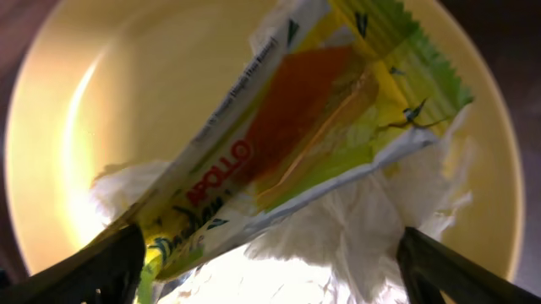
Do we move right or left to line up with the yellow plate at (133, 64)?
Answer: left
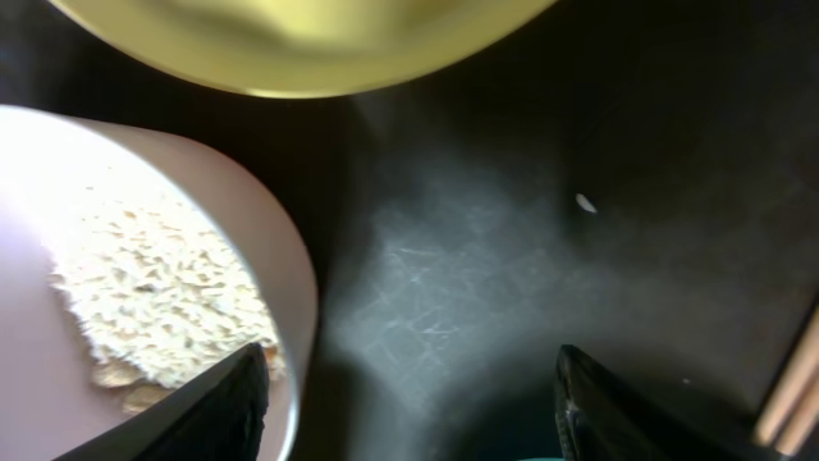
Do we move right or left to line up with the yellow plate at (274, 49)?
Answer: left
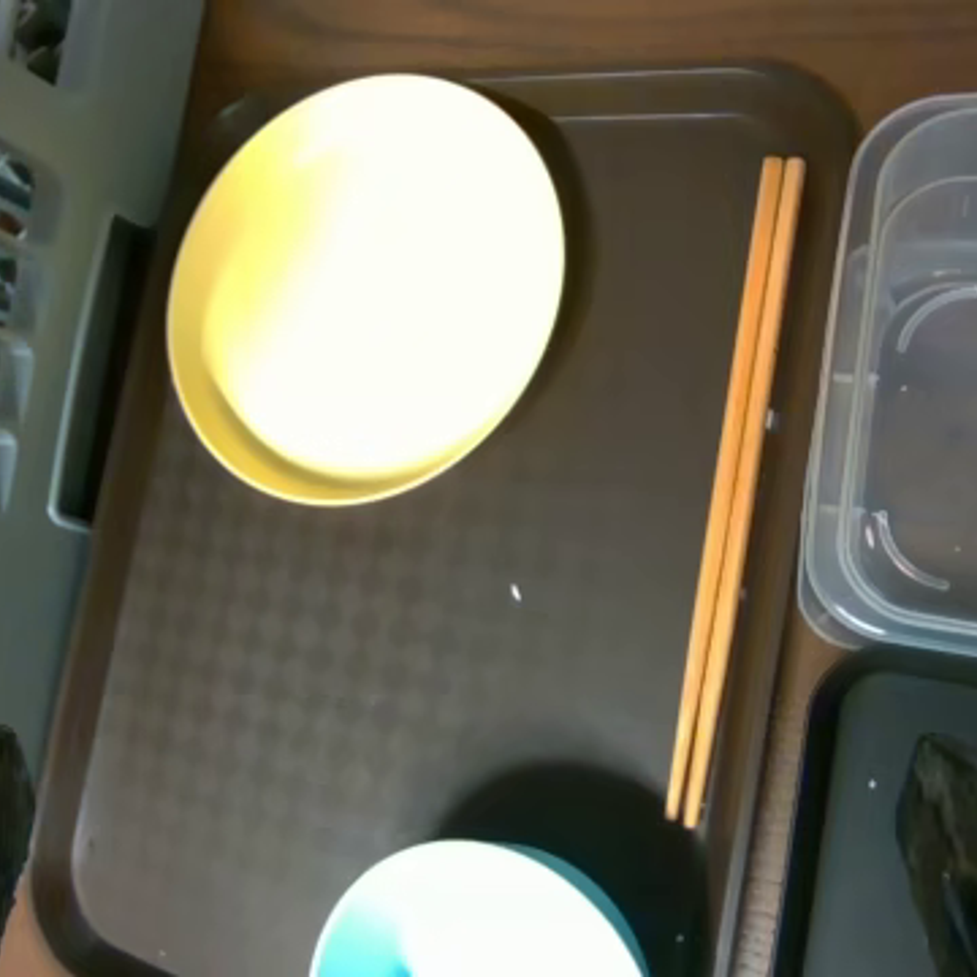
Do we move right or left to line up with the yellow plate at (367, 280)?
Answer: left
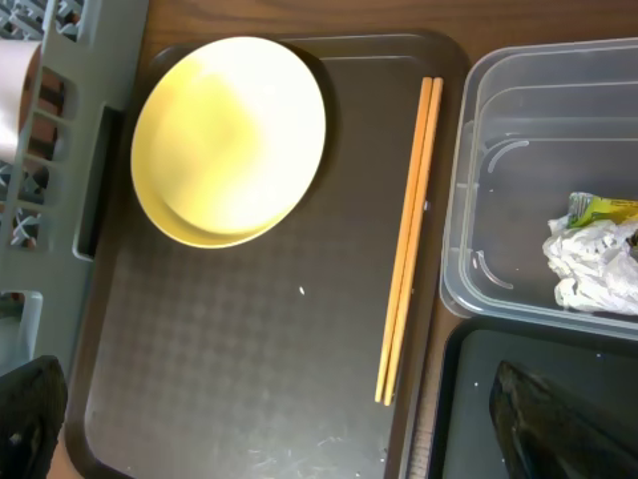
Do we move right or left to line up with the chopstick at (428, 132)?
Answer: right
